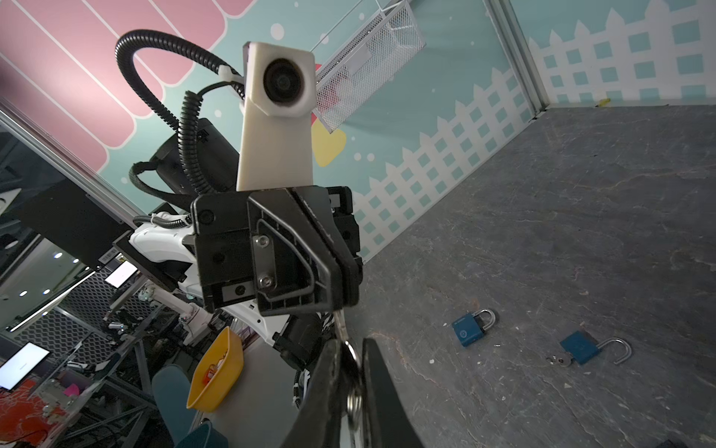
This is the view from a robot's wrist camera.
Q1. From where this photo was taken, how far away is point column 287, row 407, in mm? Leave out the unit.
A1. 529

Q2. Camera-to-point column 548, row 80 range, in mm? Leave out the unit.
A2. 645

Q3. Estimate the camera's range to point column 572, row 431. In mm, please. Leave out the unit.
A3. 250

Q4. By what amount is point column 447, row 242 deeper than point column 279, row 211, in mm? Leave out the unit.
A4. 433

